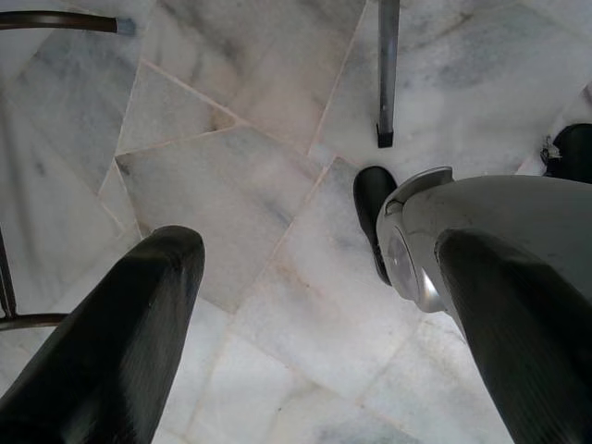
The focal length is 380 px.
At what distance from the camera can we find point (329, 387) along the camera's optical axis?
0.672m

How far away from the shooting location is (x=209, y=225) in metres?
0.646

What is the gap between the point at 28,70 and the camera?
2.089 feet

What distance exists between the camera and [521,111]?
0.553 meters

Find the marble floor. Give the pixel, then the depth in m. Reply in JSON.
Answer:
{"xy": [230, 139], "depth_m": 0.614}

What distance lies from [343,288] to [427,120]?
301 mm

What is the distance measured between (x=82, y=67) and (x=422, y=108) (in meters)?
0.561

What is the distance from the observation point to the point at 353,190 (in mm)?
604

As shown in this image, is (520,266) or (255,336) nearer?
(520,266)

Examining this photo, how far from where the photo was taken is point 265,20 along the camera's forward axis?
1.882ft

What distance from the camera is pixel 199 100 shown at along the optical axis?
60.9 cm

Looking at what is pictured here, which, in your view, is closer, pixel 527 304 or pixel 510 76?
pixel 527 304

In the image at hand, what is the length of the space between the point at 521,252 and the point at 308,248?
55.6cm

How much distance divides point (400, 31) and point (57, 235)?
687mm

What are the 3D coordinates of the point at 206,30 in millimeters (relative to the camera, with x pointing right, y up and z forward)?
(-145, 303, 587)

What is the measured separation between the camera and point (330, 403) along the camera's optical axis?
0.678 m

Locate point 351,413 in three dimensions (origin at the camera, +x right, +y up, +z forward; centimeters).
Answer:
(9.7, -34.8, 67.6)

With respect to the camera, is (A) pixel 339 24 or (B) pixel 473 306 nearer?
(B) pixel 473 306
